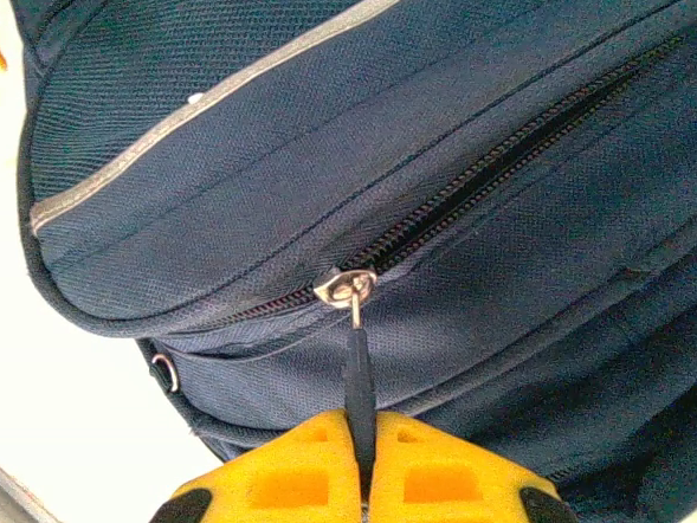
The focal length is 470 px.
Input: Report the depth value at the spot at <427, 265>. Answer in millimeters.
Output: 114 millimeters
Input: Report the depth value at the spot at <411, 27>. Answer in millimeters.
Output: 112 millimeters
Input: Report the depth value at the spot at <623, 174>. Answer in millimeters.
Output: 114 millimeters
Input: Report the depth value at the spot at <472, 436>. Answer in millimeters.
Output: 132 millimeters
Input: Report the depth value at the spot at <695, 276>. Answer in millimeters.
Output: 124 millimeters
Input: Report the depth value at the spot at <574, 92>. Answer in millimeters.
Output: 104 millimeters
